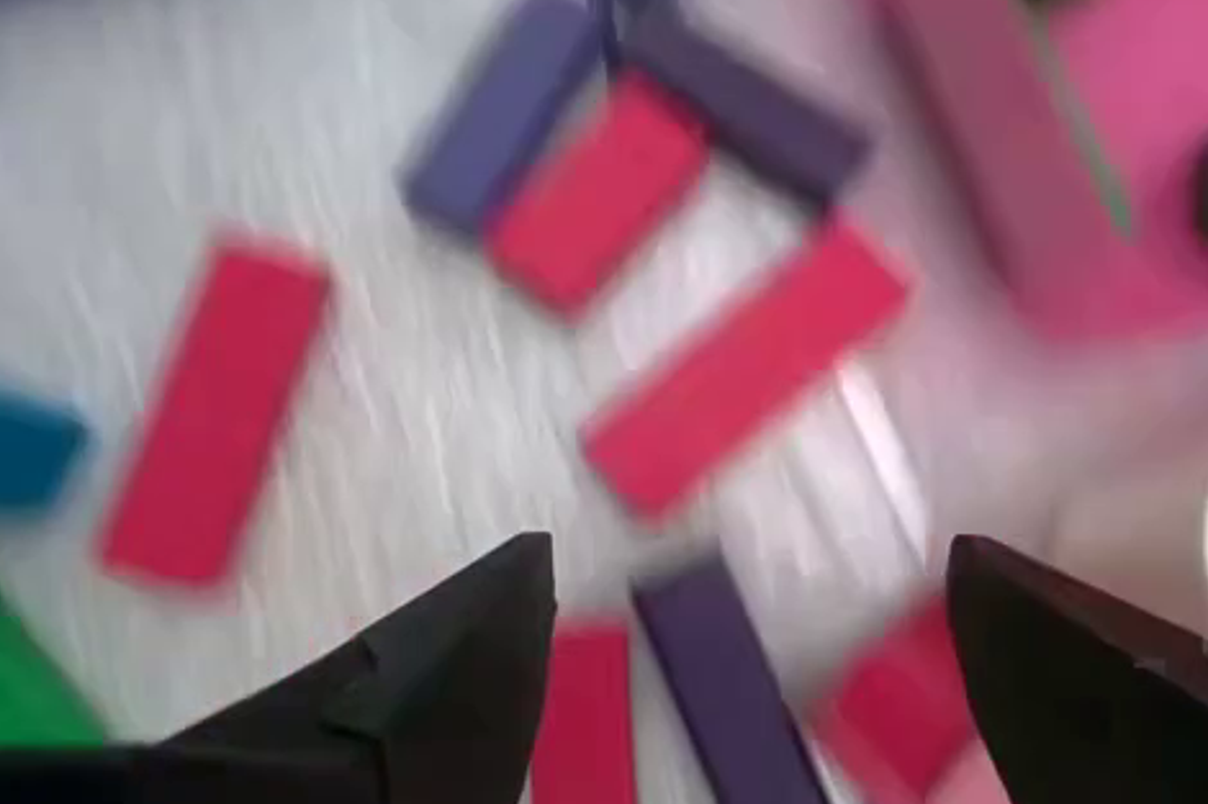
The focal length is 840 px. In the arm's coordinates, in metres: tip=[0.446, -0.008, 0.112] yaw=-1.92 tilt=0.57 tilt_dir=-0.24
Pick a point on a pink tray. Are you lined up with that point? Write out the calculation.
Pink tray: at (1188, 32)
Spot straight below the gripper: (747, 580)
Offset right in the picture ≈ 0.129 m
Offset up in the picture ≈ 0.152 m
Picture right, in the arm's axes = (cos(yaw), sin(yaw)) = (cos(-1.92), sin(-1.92)) = (-0.342, -0.940)
Picture up, in the arm's axes = (-sin(yaw), cos(yaw)) = (0.940, -0.342)
Move = offset right × picture right + offset up × picture up = 0.129 × (-0.342, -0.940) + 0.152 × (0.940, -0.342) = (0.099, -0.173) m
Goal = tip + move = (0.446, -0.008) + (0.099, -0.173) = (0.545, -0.181) m
Length of the move = √(0.099² + (-0.173)²) = 0.199 m
Lined up (within 0.02 m)? 0.199 ≥ 0.02, so no
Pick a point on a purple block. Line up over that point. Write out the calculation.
Purple block: at (692, 612)
Spot straight below the gripper: (747, 580)
Offset right in the picture ≈ -0.013 m
Offset up in the picture ≈ -0.008 m
Picture right, in the arm's axes = (cos(yaw), sin(yaw)) = (cos(-1.92), sin(-1.92)) = (-0.342, -0.940)
Picture up, in the arm's axes = (-sin(yaw), cos(yaw)) = (0.940, -0.342)
Move = offset right × picture right + offset up × picture up = -0.013 × (-0.342, -0.940) + (-0.008) × (0.940, -0.342) = (-0.003, 0.015) m
Goal = tip + move = (0.446, -0.008) + (-0.003, 0.015) = (0.443, 0.007) m
Length of the move = √((-0.003)² + 0.015²) = 0.015 m
Lined up before the move (within 0.02 m)? 0.015 < 0.02, so yes
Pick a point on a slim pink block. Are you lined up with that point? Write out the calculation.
Slim pink block: at (183, 507)
Spot straight below the gripper: (747, 580)
Offset right in the picture ≈ -0.139 m
Offset up in the picture ≈ 0.017 m
Picture right, in the arm's axes = (cos(yaw), sin(yaw)) = (cos(-1.92), sin(-1.92)) = (-0.342, -0.940)
Picture up, in the arm's axes = (-sin(yaw), cos(yaw)) = (0.940, -0.342)
Move = offset right × picture right + offset up × picture up = -0.139 × (-0.342, -0.940) + 0.017 × (0.940, -0.342) = (0.064, 0.125) m
Goal = tip + move = (0.446, -0.008) + (0.064, 0.125) = (0.510, 0.117) m
Length of the move = √(0.064² + 0.125²) = 0.140 m
Lined up (within 0.02 m)? 0.140 ≥ 0.02, so no
